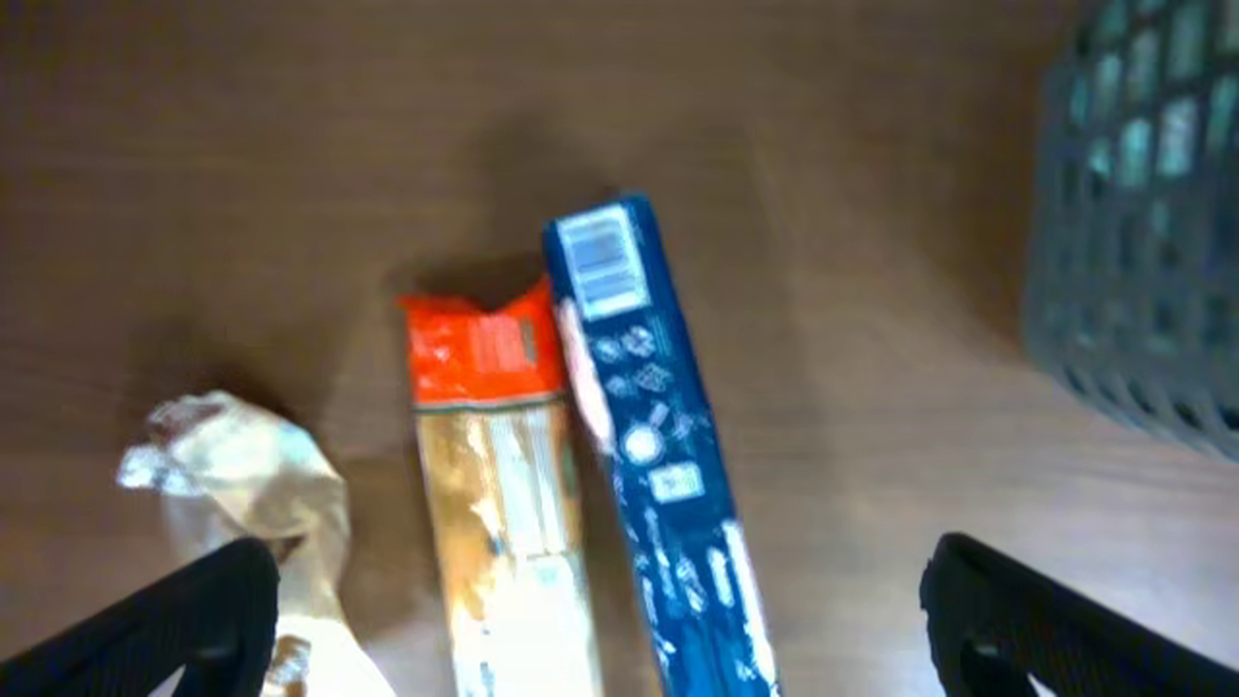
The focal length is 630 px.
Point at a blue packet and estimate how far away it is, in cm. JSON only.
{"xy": [639, 388], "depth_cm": 28.4}
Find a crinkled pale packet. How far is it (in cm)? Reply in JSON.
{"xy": [239, 471], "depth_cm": 33.3}
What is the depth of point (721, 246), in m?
0.356
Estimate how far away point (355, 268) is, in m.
0.364
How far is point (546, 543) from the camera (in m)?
0.324
